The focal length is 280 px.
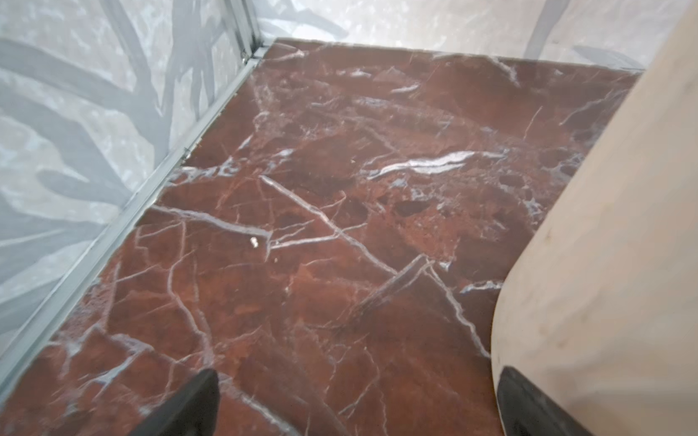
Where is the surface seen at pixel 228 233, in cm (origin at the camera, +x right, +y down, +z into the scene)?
(-9.0, 1.1, 21.5)

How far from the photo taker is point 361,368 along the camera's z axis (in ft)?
0.521

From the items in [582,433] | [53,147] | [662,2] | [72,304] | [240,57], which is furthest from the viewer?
[240,57]

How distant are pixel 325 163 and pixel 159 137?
0.690 ft

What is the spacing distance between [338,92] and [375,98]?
0.041 m

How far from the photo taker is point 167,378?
0.161 metres

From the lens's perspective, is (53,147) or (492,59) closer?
(53,147)

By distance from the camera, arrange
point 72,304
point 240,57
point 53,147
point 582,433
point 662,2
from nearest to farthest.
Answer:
point 582,433, point 72,304, point 53,147, point 662,2, point 240,57

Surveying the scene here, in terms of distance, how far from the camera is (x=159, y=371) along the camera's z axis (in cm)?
16.4

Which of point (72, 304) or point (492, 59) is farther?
point (492, 59)

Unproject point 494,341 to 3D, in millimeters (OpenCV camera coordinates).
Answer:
(85, 67, 159)

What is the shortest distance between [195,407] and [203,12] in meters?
0.420

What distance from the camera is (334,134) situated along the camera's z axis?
0.893 ft

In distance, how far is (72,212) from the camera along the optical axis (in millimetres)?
255

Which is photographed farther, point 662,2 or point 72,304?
point 662,2

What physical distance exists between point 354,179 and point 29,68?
251 mm

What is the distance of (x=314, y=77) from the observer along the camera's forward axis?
329 mm

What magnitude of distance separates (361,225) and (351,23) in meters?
0.302

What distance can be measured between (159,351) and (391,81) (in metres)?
0.309

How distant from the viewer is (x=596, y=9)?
308mm

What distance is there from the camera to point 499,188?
22.7 centimetres

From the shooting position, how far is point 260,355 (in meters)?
0.166

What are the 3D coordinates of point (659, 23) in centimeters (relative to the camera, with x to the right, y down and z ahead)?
(34.2, -20.0, 30.2)
